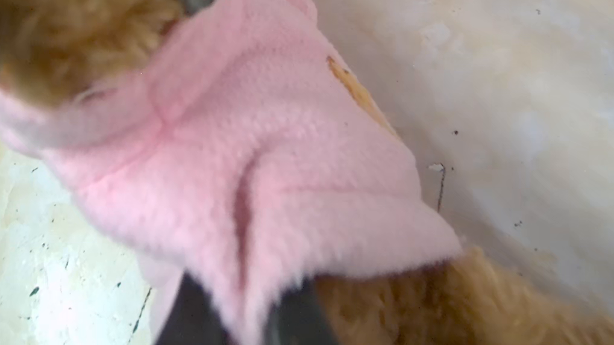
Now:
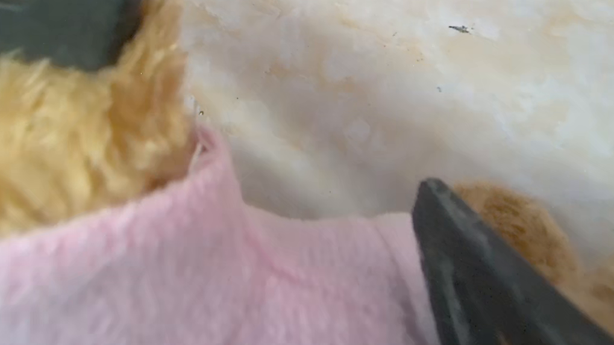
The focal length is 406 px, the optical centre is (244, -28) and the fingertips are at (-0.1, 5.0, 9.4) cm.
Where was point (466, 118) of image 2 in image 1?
[564, 45]
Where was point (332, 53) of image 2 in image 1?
out of view
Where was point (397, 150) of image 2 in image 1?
[478, 59]
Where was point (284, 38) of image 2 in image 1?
out of view
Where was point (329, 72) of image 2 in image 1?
out of view
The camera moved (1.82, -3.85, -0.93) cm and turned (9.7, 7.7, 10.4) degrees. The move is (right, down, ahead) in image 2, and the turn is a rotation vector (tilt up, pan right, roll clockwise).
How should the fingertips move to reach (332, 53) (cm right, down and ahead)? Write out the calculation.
Match in image 1: out of view, so can't triangulate
Estimated depth ≈ 31.8 cm
Right of the camera ≈ 7.0 cm
Down from the camera ≈ 5.9 cm
From the fingertips = (right, down, depth) - fingertips = (7.0, 5.9, 31.8) - (-0.1, 5.0, 9.4) = (7.1, 0.9, 22.4) cm
Would closing now pinch that exact spot? no
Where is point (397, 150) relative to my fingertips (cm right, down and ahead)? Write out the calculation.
Match in image 1: (478, 59)
Lens distortion: small, but non-square pixels can throw off triangulation
Estimated depth ≈ 25.1 cm
Right of the camera ≈ 9.5 cm
Down from the camera ≈ 10.3 cm
From the fingertips = (right, down, depth) - fingertips = (9.5, 10.3, 25.1) - (-0.1, 5.0, 9.4) = (9.6, 5.3, 15.7) cm
Would closing now pinch that exact spot? no
